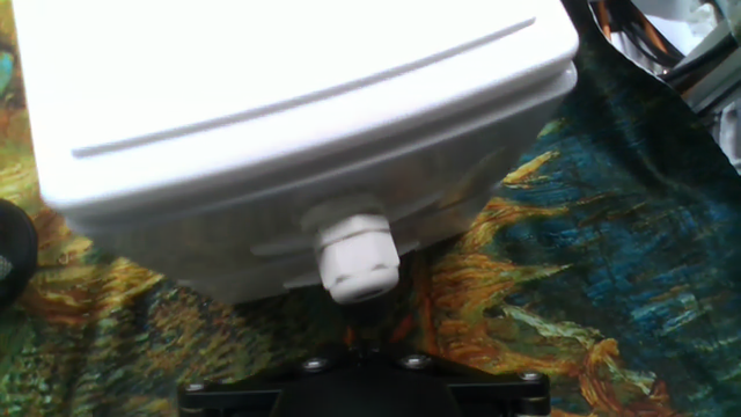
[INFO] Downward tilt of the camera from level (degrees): 74 degrees
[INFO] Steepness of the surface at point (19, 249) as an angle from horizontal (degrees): 37 degrees
